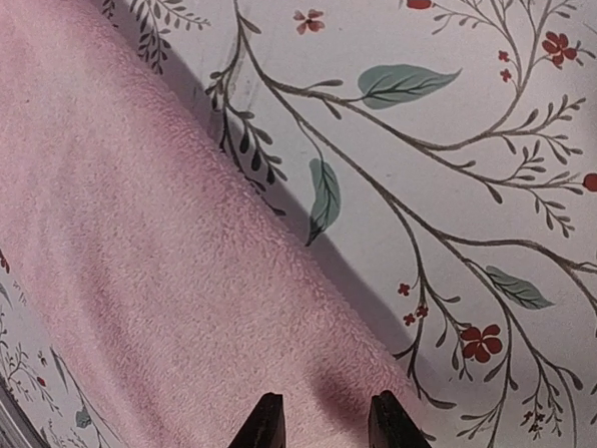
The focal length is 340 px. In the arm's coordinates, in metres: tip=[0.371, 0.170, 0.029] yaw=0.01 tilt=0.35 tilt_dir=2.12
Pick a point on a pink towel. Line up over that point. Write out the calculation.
Pink towel: at (183, 308)
Where the gripper would land: (334, 380)
Offset right in the picture ≈ -0.057 m
Offset up in the picture ≈ 0.022 m
Picture right, in the arm's axes = (cos(yaw), sin(yaw)) = (cos(0.01), sin(0.01)) = (1.000, 0.010)
Picture up, in the arm's axes = (-sin(yaw), cos(yaw)) = (-0.010, 1.000)
Move = offset right × picture right + offset up × picture up = -0.057 × (1.000, 0.010) + 0.022 × (-0.010, 1.000) = (-0.057, 0.021) m
Target = tip + move = (0.371, 0.170) + (-0.057, 0.021) = (0.314, 0.191) m
Distance to move = √((-0.057)² + 0.021²) = 0.061 m
Lined up already (within 0.02 m)? 0.061 ≥ 0.02, so no
